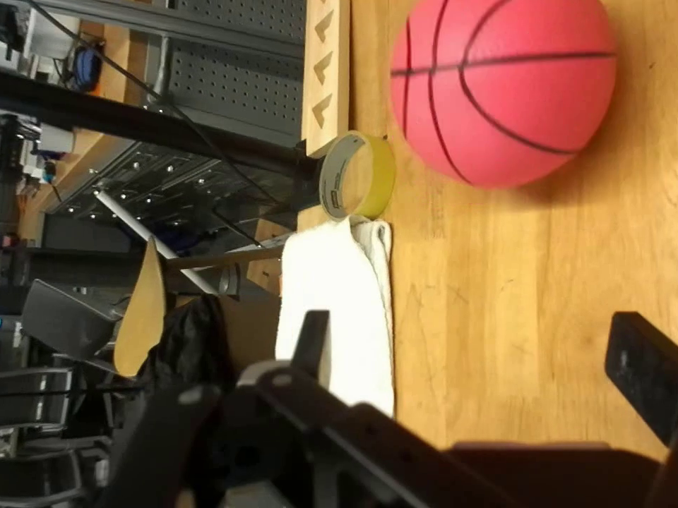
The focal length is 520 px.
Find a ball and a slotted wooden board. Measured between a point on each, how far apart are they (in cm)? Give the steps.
Ball: at (503, 62), depth ≈ 24.2 cm
Slotted wooden board: at (325, 90), depth ≈ 50.7 cm
Offset in the image plane ≈ 13.0 cm
Depth offset = 50.7 - 24.2 = 26.5 cm
Total distance = sqrt(offset in the image plane^2 + depth offset^2) = sqrt(13.0^2 + 26.5^2) = 29.5 cm
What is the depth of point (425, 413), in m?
0.383
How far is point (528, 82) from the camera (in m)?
0.242
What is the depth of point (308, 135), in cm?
51.9
